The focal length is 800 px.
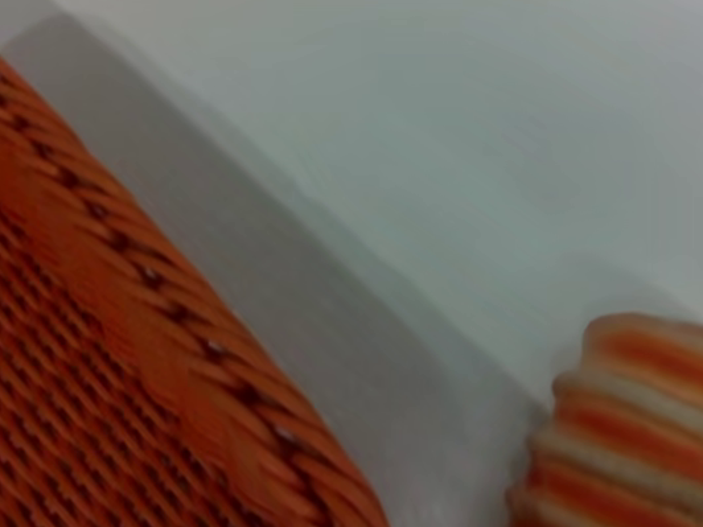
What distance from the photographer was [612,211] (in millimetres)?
264

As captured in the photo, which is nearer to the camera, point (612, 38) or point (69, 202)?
point (69, 202)

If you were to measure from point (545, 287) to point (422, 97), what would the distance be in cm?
8.9

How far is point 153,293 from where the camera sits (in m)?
0.176

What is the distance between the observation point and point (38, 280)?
27.4 cm

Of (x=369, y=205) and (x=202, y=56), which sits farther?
(x=202, y=56)

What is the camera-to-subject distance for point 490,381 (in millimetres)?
244

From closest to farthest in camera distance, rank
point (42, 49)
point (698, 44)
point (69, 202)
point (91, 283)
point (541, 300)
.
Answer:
point (69, 202)
point (91, 283)
point (541, 300)
point (698, 44)
point (42, 49)

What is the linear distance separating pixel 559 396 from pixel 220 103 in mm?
168

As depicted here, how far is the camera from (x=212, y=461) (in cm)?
23.6

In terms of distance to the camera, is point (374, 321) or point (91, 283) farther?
point (374, 321)

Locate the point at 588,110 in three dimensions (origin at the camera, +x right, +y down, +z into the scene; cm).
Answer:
(8.5, -5.5, 28.5)

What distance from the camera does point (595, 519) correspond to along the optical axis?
21.0 centimetres

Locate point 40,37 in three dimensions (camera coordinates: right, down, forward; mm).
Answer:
(-128, -94, 340)

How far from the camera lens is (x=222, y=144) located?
0.988 feet

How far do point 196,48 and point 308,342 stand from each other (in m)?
0.137

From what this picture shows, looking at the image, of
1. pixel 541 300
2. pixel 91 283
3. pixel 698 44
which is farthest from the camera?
pixel 698 44

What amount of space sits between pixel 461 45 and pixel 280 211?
97 mm

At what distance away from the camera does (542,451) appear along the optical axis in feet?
0.735

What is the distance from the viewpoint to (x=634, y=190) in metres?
0.267

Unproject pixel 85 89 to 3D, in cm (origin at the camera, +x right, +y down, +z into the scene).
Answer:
(-10.5, -6.9, 32.4)

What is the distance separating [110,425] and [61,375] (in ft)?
0.079
